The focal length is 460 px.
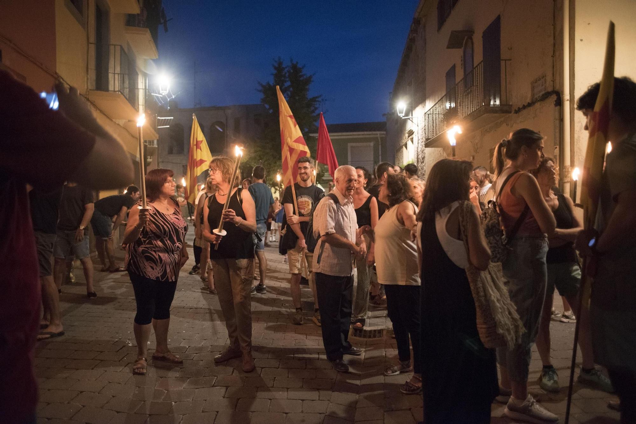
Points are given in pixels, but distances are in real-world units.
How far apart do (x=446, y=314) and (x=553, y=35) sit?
393 inches

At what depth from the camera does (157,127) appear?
2416 centimetres

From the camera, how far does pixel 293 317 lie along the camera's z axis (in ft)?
22.0

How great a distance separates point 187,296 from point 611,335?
22.6 feet

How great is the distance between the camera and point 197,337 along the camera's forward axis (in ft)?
18.6

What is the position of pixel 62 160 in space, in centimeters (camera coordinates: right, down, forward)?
(-61, -12, 111)

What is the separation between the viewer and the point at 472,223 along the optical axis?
2.93 m

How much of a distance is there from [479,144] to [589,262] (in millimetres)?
14093

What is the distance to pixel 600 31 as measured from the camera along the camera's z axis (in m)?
10.1

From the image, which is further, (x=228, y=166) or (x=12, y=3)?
(x=12, y=3)

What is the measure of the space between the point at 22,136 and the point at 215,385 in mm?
3651

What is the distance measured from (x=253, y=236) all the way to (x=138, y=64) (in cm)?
1724

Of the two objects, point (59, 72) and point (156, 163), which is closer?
point (59, 72)

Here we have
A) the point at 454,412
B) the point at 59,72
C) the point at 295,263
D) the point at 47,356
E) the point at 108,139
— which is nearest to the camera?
the point at 108,139

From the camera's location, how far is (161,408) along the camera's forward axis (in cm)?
378

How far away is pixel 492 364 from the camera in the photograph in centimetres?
298

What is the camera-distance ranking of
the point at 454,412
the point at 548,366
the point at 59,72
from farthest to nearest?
the point at 59,72 → the point at 548,366 → the point at 454,412

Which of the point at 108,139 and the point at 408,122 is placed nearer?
the point at 108,139

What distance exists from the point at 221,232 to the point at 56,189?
333 centimetres

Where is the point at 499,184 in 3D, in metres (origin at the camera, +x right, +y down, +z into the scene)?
(1.44, -0.22, 3.68)

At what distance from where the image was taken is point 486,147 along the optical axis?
586 inches

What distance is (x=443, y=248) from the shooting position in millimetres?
3004

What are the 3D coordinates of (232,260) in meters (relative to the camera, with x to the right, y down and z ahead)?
(-0.87, 0.50, 4.76)
